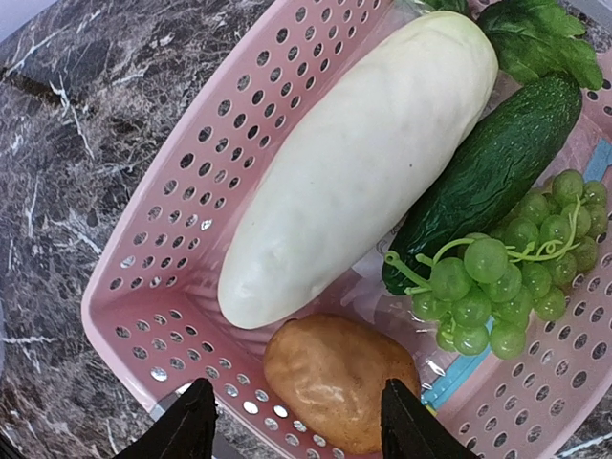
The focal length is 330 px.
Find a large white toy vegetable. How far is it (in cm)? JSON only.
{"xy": [370, 147], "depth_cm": 12.8}
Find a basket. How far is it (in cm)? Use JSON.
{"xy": [156, 325], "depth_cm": 16.9}
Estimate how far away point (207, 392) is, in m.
0.088
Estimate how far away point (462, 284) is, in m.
0.123
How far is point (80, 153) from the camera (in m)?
0.262
